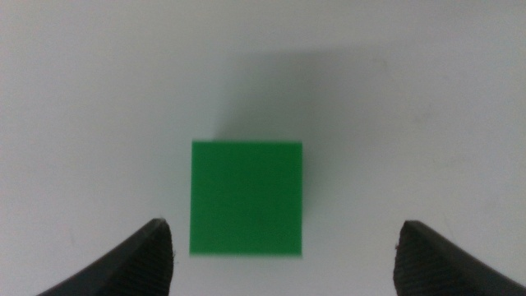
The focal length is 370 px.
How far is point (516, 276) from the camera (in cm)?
20.8
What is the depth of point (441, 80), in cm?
21.3
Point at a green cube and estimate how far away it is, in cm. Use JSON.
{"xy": [246, 197], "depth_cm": 16.5}
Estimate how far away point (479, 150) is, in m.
0.212
